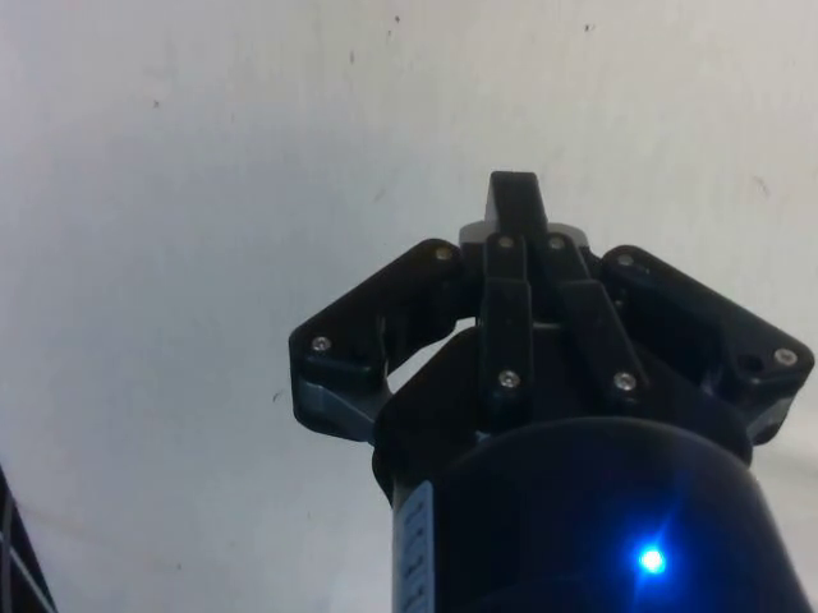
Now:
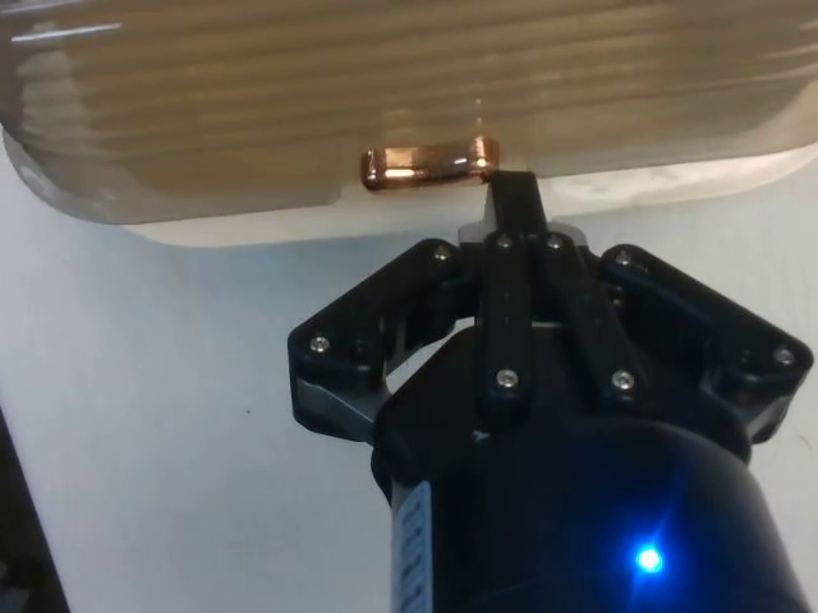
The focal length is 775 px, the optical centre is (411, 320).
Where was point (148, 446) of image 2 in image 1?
[34, 143]
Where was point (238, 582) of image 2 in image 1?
[145, 307]
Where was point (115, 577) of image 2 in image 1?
[1, 295]
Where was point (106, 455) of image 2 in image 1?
out of view
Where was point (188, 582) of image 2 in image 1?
[87, 304]
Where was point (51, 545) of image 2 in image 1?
out of view
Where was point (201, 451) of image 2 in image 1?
[100, 154]
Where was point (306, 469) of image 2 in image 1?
[226, 184]
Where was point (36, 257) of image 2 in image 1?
out of view
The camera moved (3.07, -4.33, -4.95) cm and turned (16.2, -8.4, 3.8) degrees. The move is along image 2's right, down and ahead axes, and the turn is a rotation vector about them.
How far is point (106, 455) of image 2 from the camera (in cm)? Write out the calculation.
Match in image 1: out of view, so can't triangulate
Estimated depth ≈ 55.4 cm
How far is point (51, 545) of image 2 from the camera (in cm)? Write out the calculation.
Match in image 1: out of view, so can't triangulate
Estimated depth ≈ 59.0 cm
